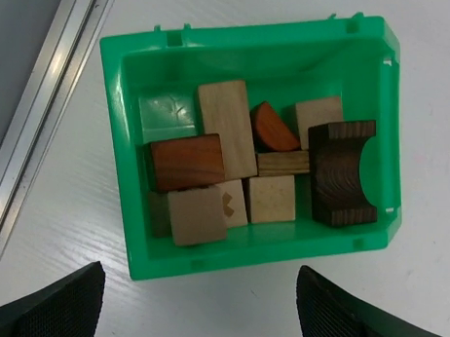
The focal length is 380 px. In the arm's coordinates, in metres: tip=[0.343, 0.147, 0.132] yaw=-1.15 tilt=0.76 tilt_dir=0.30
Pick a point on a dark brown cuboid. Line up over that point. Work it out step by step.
Dark brown cuboid: pixel (341, 205)
Where the gripper would land: (190, 241)
Offset right in the image ≈ 0.091 m
Offset up in the image ≈ 0.020 m
Image right, in the arm's axes = (cos(yaw), sin(yaw)) = (cos(-1.15), sin(-1.15)) = (0.408, -0.913)
Image up, in the arm's axes = (-sin(yaw), cos(yaw)) = (0.913, 0.408)
Move = offset right × image right + offset up × image up = 0.091 × (0.408, -0.913) + 0.020 × (0.913, 0.408) = (0.055, -0.075) m
Goal = tip + move = (0.343, 0.147) + (0.055, -0.075) = (0.398, 0.072) m
Distance to move = √(0.055² + (-0.075)²) = 0.093 m
Already lined up (within 0.02 m)? 0.093 ≥ 0.02, so no
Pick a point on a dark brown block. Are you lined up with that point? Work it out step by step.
Dark brown block: pixel (187, 163)
Where the gripper would land: (190, 241)
Offset right in the image ≈ -0.001 m
Offset up in the image ≈ 0.043 m
Image right, in the arm's axes = (cos(yaw), sin(yaw)) = (cos(-1.15), sin(-1.15)) = (0.408, -0.913)
Image up, in the arm's axes = (-sin(yaw), cos(yaw)) = (0.913, 0.408)
Move = offset right × image right + offset up × image up = -0.001 × (0.408, -0.913) + 0.043 × (0.913, 0.408) = (0.039, 0.018) m
Goal = tip + move = (0.343, 0.147) + (0.039, 0.018) = (0.382, 0.165) m
Distance to move = √(0.039² + 0.018²) = 0.043 m
Lined up (within 0.02 m)? 0.043 ≥ 0.02, so no
